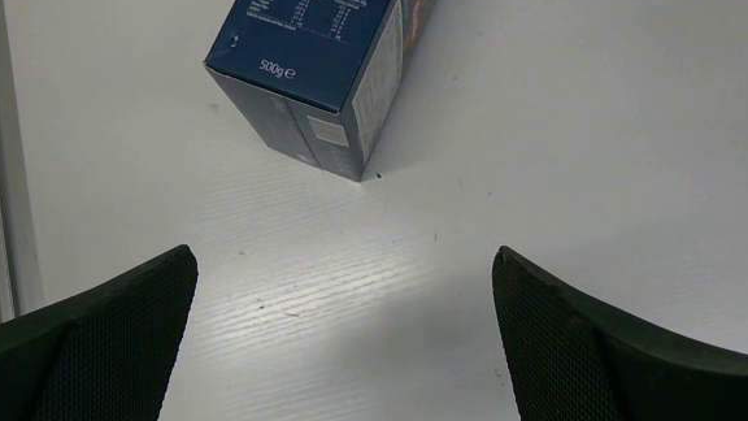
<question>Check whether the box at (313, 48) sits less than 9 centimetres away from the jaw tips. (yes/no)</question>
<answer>No</answer>
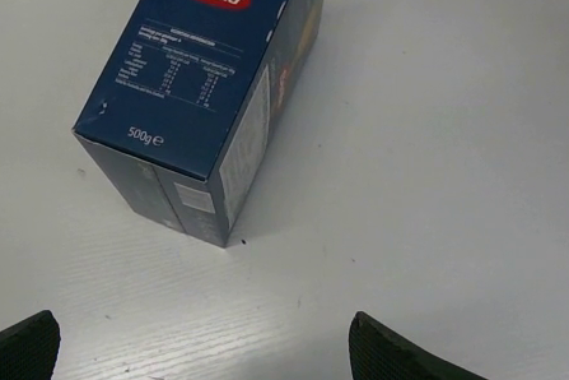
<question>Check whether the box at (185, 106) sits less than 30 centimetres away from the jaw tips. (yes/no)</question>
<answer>Yes</answer>
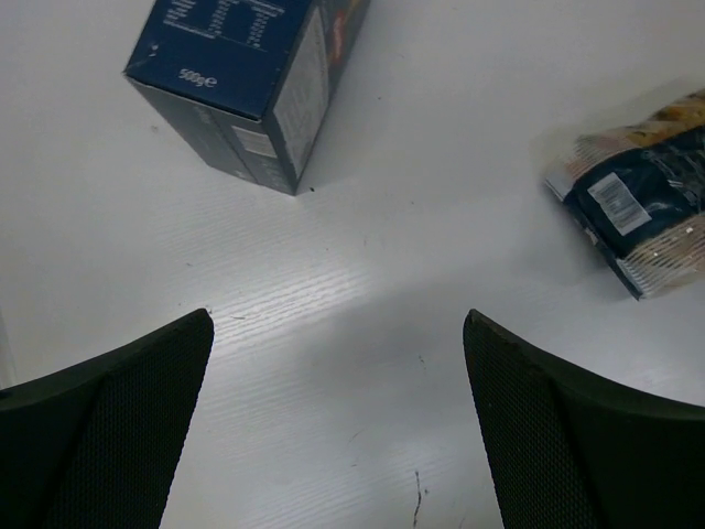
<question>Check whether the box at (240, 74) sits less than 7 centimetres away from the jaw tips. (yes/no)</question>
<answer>No</answer>
